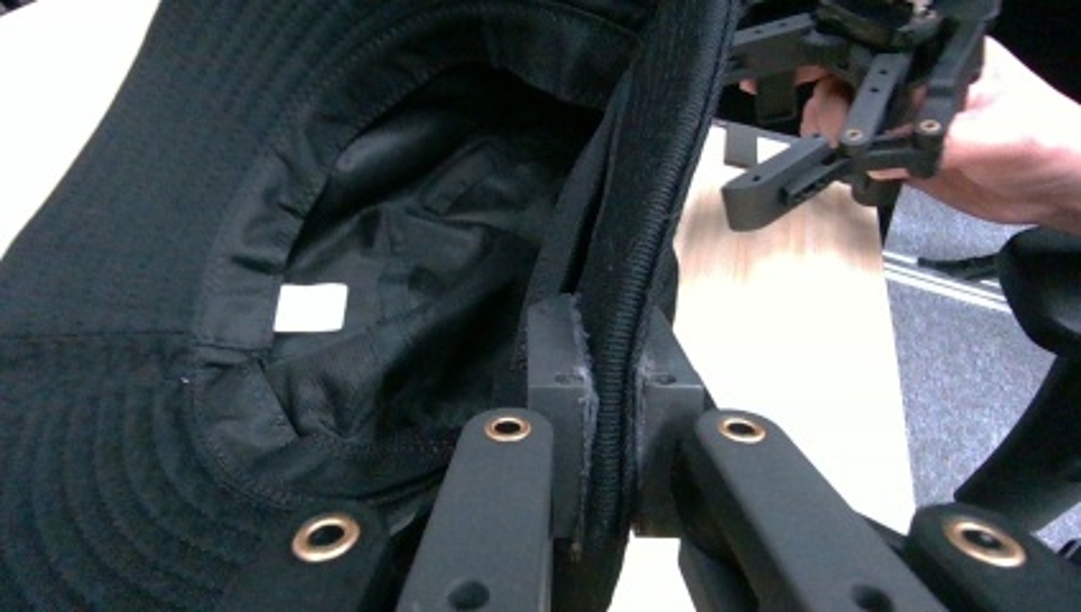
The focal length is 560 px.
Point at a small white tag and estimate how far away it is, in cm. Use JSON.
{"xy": [309, 302], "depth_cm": 25.1}
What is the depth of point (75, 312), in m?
0.215
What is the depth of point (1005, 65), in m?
0.227
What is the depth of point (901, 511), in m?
0.214
